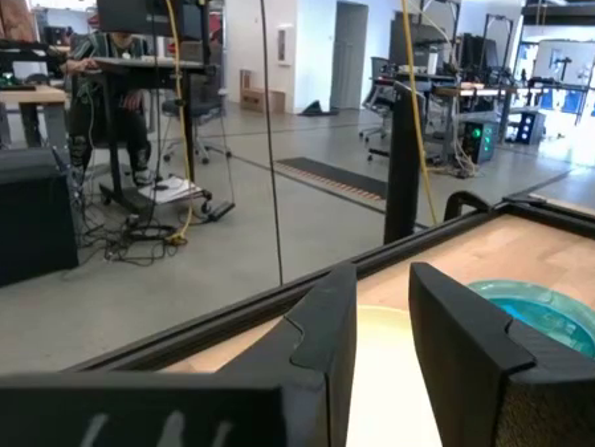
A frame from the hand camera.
Q: How far to the left or right of where the gripper is pointing is the green translucent dish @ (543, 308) (centimeters)?
A: 20.8 to the right
Q: After a 20 centimeters push forward along its pointing axis, is the end effector still shy of the green translucent dish?
A: Yes.
Q: Looking at the wrist feed, should the fingers be moved up or down to point at the green translucent dish?
A: down
